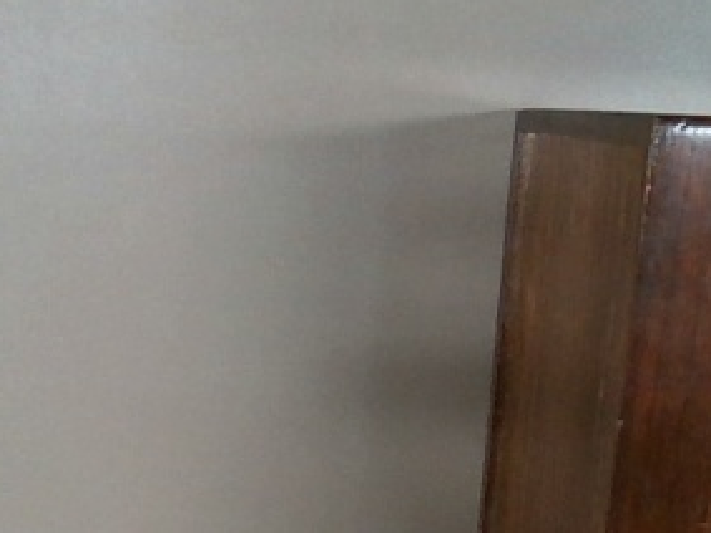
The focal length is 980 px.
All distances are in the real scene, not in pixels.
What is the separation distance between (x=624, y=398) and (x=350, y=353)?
0.764ft

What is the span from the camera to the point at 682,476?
377 mm

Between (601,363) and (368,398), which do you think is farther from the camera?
(368,398)

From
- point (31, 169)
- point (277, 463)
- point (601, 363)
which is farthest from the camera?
point (277, 463)

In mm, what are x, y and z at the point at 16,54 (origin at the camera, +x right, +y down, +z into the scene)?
(-193, -120, 542)

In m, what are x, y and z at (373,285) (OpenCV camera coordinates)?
(0.009, 0.012, 0.575)

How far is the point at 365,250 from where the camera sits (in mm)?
572

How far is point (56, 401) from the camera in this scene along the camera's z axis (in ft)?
1.881

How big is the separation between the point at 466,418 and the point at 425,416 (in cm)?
2.4

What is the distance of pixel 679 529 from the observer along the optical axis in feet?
1.249

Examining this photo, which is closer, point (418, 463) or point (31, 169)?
point (31, 169)

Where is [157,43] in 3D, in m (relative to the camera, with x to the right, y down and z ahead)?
(-0.112, -0.125, 0.547)

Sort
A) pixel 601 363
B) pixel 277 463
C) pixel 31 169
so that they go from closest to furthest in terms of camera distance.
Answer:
pixel 601 363
pixel 31 169
pixel 277 463

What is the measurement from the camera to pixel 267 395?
58.1 cm

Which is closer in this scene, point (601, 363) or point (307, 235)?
point (601, 363)

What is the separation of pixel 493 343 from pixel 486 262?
0.159 feet

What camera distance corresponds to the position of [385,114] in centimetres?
56.1

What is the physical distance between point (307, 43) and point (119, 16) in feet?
0.351

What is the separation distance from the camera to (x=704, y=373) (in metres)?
0.371

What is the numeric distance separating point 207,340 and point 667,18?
318 millimetres

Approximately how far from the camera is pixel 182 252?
0.565 m

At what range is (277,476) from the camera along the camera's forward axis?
58.9 centimetres

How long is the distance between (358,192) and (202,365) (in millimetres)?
138
